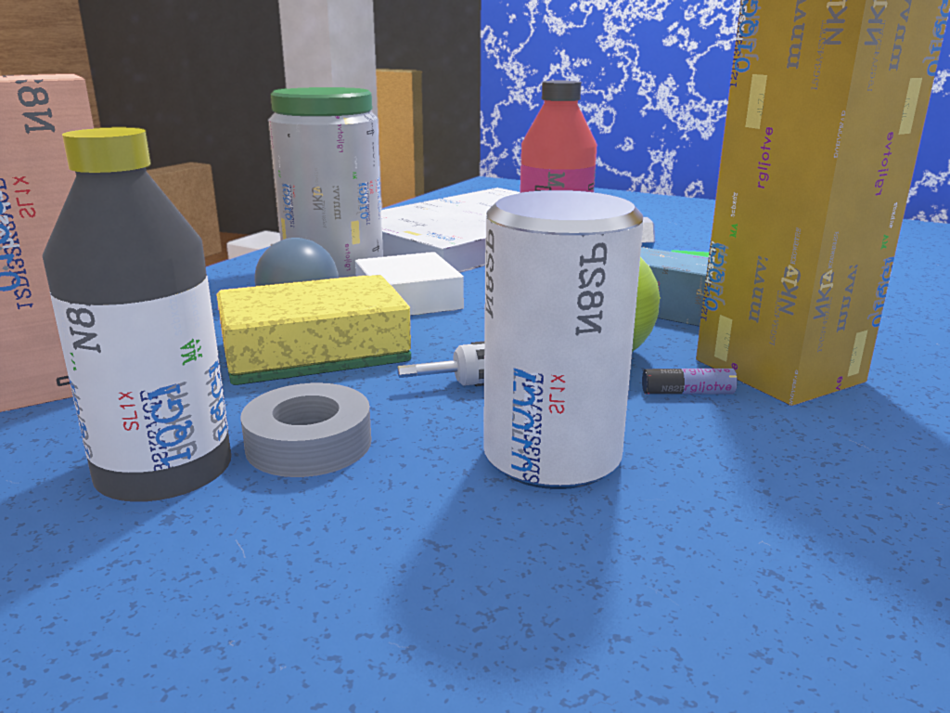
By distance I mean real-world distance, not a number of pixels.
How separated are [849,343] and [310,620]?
325mm

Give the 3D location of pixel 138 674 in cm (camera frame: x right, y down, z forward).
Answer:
(-10.8, 10.2, 24.9)

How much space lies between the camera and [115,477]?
0.335m

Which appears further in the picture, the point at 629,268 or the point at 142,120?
the point at 142,120

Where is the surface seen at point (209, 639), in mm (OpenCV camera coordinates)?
(-90, 96, 263)

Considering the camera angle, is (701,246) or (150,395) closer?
(150,395)

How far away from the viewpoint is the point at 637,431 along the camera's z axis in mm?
399

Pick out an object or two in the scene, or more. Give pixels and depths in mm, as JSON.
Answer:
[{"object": "jar", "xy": [327, 171], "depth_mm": 568}]

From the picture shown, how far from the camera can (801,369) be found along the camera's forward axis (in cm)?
41.7

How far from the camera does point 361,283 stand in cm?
50.4

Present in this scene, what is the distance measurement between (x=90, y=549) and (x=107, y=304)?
97 millimetres

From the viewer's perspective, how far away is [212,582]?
29.0cm

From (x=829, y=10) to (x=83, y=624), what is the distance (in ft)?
1.323

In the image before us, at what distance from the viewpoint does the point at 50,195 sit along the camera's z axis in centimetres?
39.3

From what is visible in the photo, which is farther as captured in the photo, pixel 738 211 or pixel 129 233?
pixel 738 211

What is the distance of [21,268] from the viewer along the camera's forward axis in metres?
0.397

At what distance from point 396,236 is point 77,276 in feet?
1.265

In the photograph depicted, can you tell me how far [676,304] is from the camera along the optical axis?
540 mm
